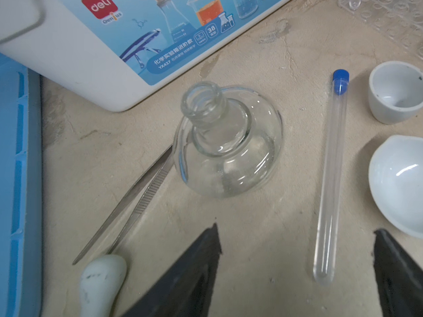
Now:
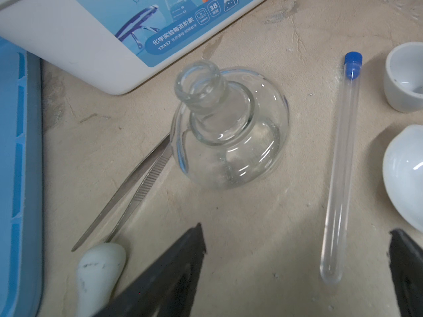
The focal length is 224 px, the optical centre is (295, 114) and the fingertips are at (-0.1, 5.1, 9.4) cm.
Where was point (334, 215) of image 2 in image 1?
[325, 221]
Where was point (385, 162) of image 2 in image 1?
[371, 170]
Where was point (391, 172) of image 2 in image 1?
[376, 179]
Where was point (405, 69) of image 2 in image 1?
[386, 85]
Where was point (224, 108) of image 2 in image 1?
[225, 123]
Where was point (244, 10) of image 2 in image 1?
[239, 31]
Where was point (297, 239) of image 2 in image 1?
[291, 245]
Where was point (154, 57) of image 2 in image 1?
[155, 76]
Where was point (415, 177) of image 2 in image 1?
[398, 183]
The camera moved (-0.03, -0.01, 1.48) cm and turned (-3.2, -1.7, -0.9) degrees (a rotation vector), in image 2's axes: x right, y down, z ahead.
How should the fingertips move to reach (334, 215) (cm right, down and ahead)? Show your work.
Match in image 1: (325, 221)
Lens distortion: small
Without the rotation = (325, 221) rotated by (3.2, 1.7, 0.9) degrees = (329, 207)
Disparity in y = 207 - 215 = -8 px, too small to triangulate
Estimated depth ≈ 15.5 cm
Right of the camera ≈ 2.7 cm
Down from the camera ≈ 6.6 cm
Offset = (right, down, depth) - fingertips = (2.7, 6.6, 15.5) - (-0.1, 5.1, 9.4) = (2.8, 1.5, 6.1) cm
If I closed now, would that point be between the fingertips? no
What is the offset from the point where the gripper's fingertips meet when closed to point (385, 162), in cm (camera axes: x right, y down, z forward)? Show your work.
Match in image 1: (371, 170)
Lens distortion: small
Without the rotation = (371, 170) rotated by (3.2, 1.7, 0.9) degrees = (377, 159)
Disparity in x = 377 - 385 = -8 px, too small to triangulate
Estimated depth ≈ 14.4 cm
Right of the camera ≈ 5.8 cm
Down from the camera ≈ 2.9 cm
Offset = (right, down, depth) - fingertips = (5.8, 2.9, 14.4) - (-0.1, 5.1, 9.4) = (5.9, -2.2, 5.0) cm
If I closed now, would that point be between the fingertips? no
